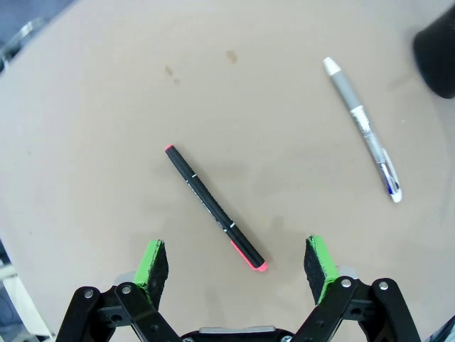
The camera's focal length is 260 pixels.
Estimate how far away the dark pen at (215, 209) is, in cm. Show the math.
Physical size ~ 13.2 cm
Edges: (166, 148), (263, 270)
Size in pixels = sqrt((263 - 166)**2 + (270 - 148)**2) = 156 px
Distance from the camera = focal length * physical size / size in pixels = 260 * 13.2 / 156 = 22.0 cm
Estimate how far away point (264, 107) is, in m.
0.211
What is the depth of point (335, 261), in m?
0.210
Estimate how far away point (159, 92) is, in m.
0.219
